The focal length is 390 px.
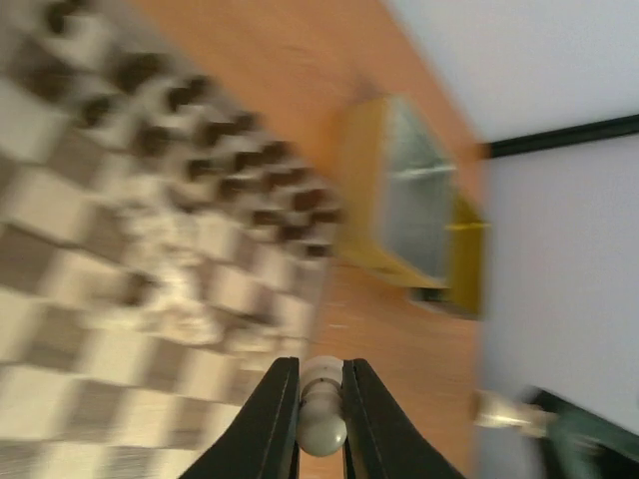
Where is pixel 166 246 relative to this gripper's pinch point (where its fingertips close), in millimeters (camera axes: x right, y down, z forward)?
(-88, -31, 129)

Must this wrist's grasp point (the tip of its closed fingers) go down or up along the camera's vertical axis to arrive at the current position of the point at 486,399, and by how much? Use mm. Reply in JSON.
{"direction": "down", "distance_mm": 41}

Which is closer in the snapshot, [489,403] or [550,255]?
[489,403]

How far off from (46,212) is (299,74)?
26.8cm

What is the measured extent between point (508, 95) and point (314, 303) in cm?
62.8

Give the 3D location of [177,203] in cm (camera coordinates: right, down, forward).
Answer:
(-8.6, -2.3, 24.2)

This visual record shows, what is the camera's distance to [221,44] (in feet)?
1.01

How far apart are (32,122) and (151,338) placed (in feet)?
0.42

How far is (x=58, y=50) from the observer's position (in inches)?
7.68

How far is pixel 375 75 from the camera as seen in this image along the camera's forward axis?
0.50m

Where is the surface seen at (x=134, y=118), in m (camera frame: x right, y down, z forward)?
(-0.105, -0.071, 0.224)

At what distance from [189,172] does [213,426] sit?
0.17 m

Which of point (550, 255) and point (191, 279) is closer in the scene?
point (191, 279)

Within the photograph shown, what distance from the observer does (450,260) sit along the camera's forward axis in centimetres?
67.4

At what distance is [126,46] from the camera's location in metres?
0.22

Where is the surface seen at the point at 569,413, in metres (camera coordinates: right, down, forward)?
(0.118, 0.081, 0.180)

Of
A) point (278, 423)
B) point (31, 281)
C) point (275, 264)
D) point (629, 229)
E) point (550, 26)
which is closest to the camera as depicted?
point (278, 423)

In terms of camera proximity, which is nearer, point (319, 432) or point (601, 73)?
point (319, 432)

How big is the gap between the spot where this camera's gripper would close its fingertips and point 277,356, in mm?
216

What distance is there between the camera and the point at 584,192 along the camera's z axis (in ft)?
2.53

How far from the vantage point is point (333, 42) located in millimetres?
428

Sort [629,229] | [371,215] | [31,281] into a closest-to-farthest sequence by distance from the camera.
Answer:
[31,281] → [371,215] → [629,229]

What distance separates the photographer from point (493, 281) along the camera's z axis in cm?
82.0

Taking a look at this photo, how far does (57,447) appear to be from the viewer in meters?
0.19

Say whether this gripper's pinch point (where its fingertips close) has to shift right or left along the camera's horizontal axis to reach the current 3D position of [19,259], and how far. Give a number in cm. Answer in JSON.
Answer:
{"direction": "left", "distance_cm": 13.8}

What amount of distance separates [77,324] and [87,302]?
1.2 centimetres

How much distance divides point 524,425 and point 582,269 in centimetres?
68.2
